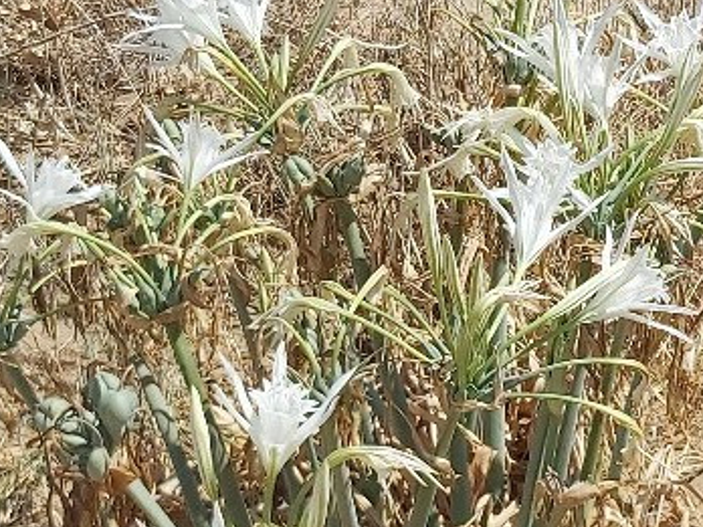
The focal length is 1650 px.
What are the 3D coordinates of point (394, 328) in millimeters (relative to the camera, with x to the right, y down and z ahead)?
(45, 66, 1683)

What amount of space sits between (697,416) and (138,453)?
36.5 inches

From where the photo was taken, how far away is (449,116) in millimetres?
2411

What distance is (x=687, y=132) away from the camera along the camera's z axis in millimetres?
1704

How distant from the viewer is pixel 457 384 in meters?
1.45

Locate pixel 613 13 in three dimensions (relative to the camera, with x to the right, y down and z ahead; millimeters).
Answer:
(268, -256, 1688)

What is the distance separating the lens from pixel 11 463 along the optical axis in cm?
273

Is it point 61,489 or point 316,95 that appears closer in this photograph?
point 316,95

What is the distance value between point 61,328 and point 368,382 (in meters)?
1.29

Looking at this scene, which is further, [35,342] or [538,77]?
[35,342]

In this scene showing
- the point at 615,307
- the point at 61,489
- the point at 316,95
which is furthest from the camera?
the point at 61,489

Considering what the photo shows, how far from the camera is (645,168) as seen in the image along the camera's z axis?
1.55 m

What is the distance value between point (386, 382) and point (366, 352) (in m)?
0.44

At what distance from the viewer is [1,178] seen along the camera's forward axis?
3.45 metres

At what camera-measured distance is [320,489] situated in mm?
1420

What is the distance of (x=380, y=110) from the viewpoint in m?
2.07

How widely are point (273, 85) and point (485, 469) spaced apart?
0.57 meters

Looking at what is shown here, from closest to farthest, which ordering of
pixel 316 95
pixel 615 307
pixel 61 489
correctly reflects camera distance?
pixel 615 307 → pixel 316 95 → pixel 61 489

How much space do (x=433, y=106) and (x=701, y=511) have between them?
91cm

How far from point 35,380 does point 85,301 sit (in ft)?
3.27

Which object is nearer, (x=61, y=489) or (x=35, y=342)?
(x=61, y=489)

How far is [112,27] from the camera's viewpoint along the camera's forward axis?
3.70 metres

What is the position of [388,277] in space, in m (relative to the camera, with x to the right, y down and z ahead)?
(0.04, 0.02, 1.88)
